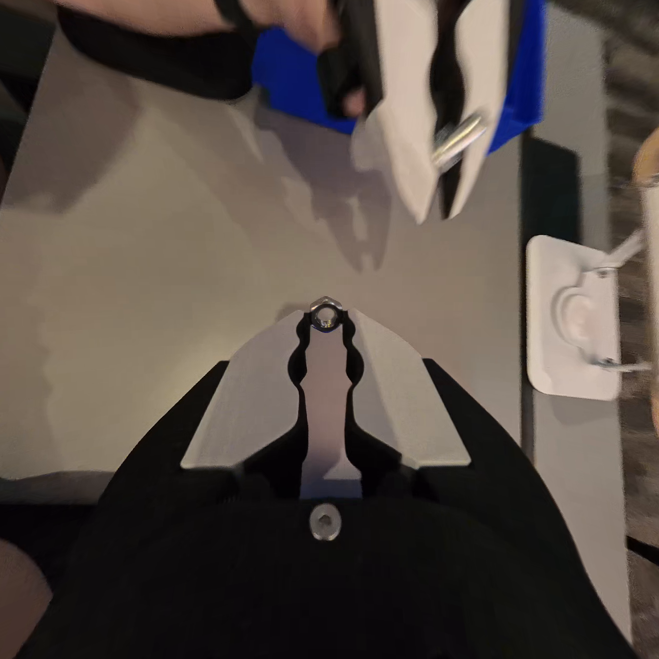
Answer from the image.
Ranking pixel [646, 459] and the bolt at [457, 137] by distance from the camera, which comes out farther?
Looks like pixel [646, 459].
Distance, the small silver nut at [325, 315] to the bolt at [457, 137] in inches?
~3.9 inches
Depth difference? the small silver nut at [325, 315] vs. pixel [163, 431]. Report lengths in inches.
That's about 2.9 inches.
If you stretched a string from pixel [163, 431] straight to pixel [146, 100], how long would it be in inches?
Roughly 14.6 inches.
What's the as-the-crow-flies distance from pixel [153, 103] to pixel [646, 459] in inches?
Looks like 89.7 inches.
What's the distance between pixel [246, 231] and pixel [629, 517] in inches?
Just about 82.0 inches.
